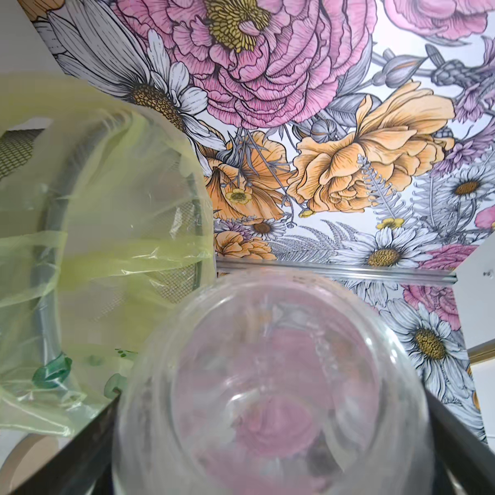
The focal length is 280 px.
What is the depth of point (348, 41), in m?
0.41
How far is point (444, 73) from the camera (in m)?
0.44
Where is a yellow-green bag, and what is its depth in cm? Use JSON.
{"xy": [42, 267], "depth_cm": 13.4}
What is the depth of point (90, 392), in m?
0.17
